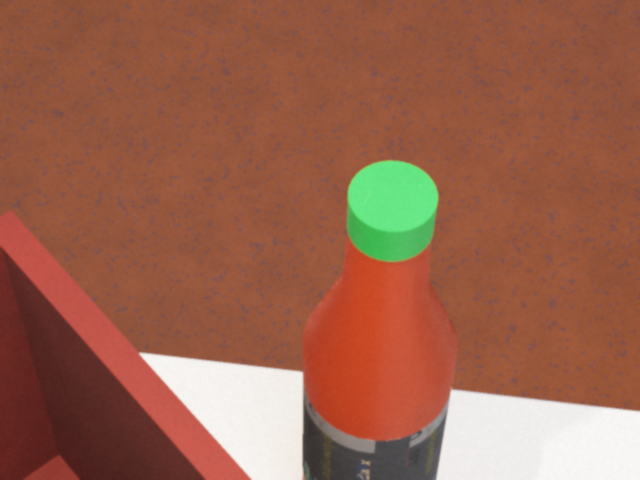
Q1. How far back from the lens is the bottle @ [380, 341]? Answer in metres.
A1. 0.53

Q2. How far back from the lens is the surface at [148, 352]? Answer in metres.
A2. 1.78

Q3. How far back from the lens is the surface at [286, 88]? Answer in metres.
A3. 2.03

Q4. How far back from the lens is the surface at [417, 421]? Answer in metres.
A4. 0.57

Q5. How far back from the lens is the surface at [214, 326]? Answer in metres.
A5. 1.80

Q6. How far back from the lens is the surface at [583, 33]? Answer in metres.
A6. 2.10

Q7. Which is closer to where the photo was taken from, the surface at [118, 5] or the surface at [375, 246]?
A7. surface at [375, 246]

Q8. Estimate, in the real 3D scene, the distance from the surface at [118, 5] to the bottle @ [380, 341]. Answer in metres.
A8. 1.66

